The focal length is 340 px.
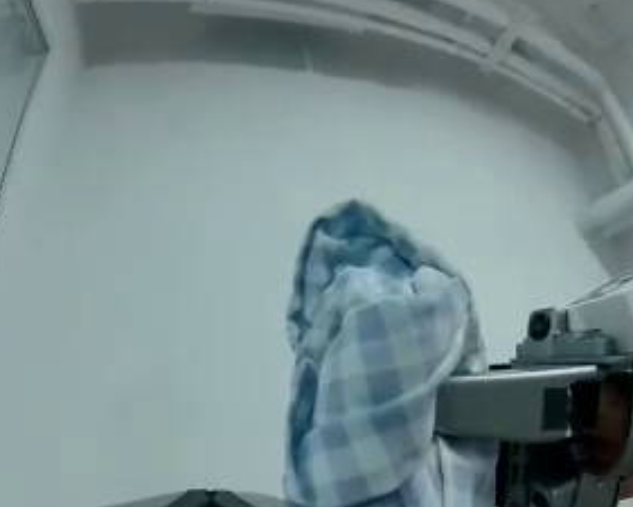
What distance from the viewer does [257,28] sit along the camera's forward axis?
5.720 ft

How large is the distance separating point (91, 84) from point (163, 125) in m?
0.454

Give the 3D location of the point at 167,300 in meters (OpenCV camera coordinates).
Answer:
(-0.465, 0.141, 0.999)

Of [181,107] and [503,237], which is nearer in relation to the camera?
[181,107]

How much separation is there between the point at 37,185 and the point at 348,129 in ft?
4.228

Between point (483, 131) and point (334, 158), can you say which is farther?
point (483, 131)

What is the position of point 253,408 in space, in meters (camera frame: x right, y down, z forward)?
(-0.174, 0.469, 0.948)

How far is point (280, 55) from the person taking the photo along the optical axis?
168.4 cm

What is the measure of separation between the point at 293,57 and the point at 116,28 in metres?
0.940

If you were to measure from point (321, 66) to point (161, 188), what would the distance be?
107.6cm

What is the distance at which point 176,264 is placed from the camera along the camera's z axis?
1062 mm

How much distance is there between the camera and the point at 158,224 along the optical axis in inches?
43.48

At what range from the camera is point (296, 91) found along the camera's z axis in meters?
1.592

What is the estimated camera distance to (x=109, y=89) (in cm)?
131.0

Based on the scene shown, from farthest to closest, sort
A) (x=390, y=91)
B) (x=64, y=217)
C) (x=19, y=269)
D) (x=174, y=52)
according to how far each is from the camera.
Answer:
1. (x=390, y=91)
2. (x=174, y=52)
3. (x=64, y=217)
4. (x=19, y=269)

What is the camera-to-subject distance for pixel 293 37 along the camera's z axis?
5.847 ft

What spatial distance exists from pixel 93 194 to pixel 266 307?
2.487ft

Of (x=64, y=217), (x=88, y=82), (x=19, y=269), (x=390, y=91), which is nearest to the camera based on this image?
(x=19, y=269)

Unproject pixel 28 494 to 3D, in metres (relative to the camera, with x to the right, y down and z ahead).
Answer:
(-0.793, 0.679, 0.573)

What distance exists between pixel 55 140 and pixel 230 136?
70.7 cm

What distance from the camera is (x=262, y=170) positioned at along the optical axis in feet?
4.382

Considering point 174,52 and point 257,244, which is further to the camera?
point 174,52

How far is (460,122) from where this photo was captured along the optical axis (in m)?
1.885
